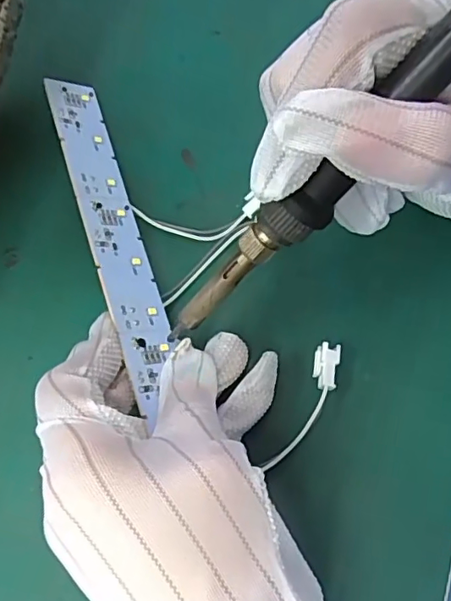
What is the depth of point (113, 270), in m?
0.237
